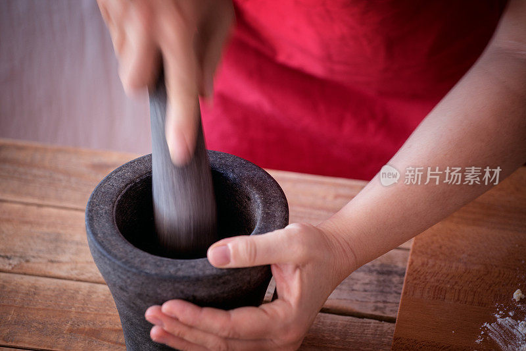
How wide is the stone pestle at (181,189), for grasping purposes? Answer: 4.4 cm
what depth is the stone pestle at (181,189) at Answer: 54.0 cm
